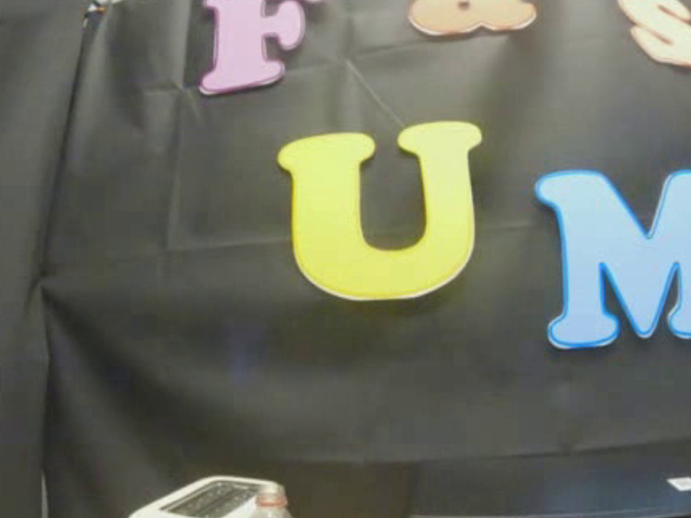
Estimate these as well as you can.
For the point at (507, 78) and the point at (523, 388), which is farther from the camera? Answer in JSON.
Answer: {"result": "point at (507, 78)"}
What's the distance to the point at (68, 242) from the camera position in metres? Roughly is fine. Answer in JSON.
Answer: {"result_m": 0.93}
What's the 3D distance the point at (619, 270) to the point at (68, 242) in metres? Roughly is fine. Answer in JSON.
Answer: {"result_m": 1.02}
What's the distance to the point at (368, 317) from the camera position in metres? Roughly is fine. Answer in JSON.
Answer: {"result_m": 0.84}
